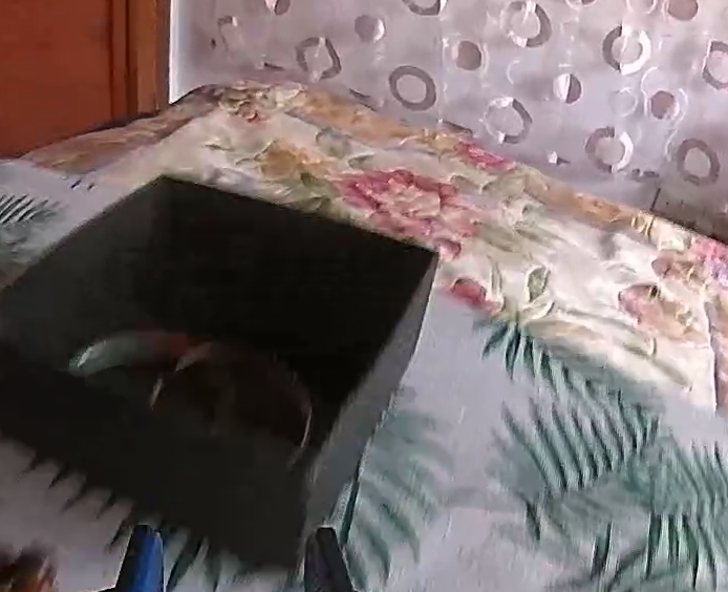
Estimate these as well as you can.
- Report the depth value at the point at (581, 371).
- It's roughly 11.9 in from the lens.
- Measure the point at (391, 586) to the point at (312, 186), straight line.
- Just about 37.5 in.
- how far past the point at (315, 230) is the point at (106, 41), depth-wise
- About 36.8 in further away.
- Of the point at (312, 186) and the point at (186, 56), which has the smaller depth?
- That's the point at (312, 186).
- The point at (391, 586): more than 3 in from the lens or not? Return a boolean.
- True
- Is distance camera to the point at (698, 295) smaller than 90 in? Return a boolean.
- True
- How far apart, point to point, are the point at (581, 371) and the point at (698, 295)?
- approx 35.5 in
